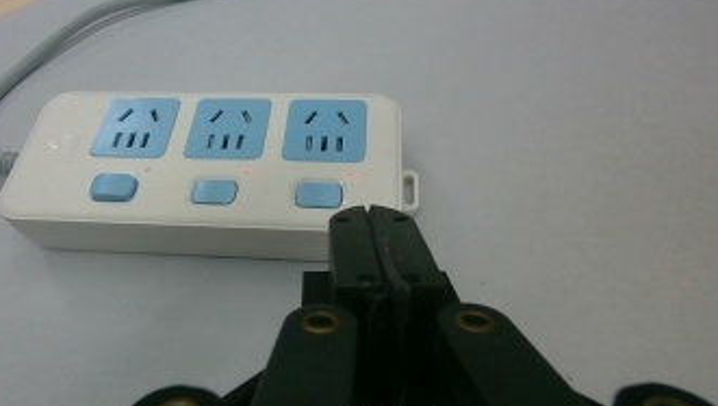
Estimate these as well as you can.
Q: Looking at this photo, what's the depth of the point at <571, 35>? Report lengths in inches. Leave out the unit.
A: 11.0
Q: Please compute the straight-line distance between the point at <298, 137> and the point at <654, 94>. Report lengths in inches. Leave out the unit.
A: 7.4
Q: How much further away from here is the point at <517, 31> than the point at <9, 233>? Report lengths in inches. Leave out the unit.
A: 2.9
Q: depth from camera for the point at <654, 94>
Report lengths in inches. Leave out the unit.
A: 10.0
